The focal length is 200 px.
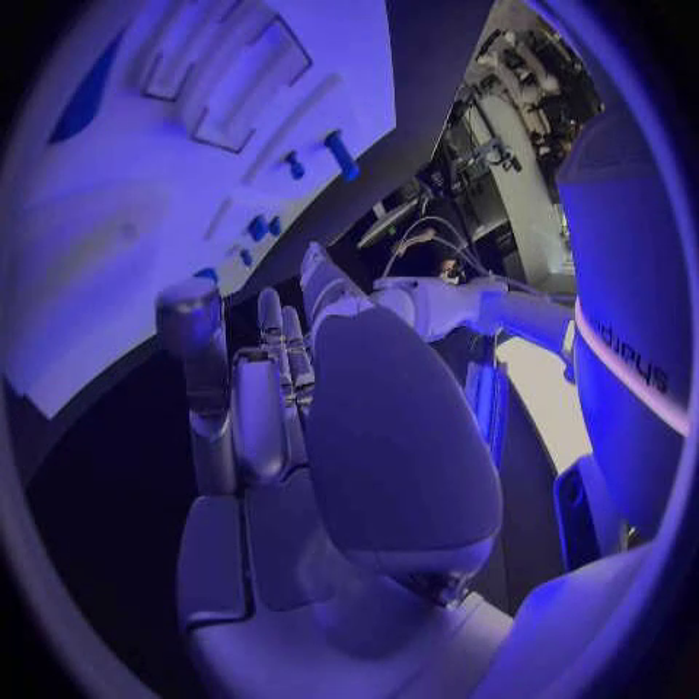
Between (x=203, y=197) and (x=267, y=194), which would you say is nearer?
(x=203, y=197)

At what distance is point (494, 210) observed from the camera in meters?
1.020

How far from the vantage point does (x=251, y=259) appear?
24.4 cm

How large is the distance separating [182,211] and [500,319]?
559mm

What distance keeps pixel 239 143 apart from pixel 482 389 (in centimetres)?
67.6

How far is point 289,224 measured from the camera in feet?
1.017

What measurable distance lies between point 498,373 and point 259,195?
0.675 metres

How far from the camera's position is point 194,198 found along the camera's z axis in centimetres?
11.0

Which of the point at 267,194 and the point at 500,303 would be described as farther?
the point at 500,303

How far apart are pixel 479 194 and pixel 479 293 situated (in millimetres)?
1166

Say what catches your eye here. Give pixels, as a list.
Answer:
- board (131, 219)

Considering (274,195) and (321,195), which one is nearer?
(274,195)

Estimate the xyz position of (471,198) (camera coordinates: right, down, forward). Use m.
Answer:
(0.871, -0.826, 1.043)

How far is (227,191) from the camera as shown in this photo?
0.135 metres

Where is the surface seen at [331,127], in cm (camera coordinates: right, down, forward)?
(-1.3, -17.0, 14.4)

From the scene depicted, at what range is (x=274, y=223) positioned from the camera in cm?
23.5

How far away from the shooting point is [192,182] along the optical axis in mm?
97

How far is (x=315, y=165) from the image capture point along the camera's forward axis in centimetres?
19.0
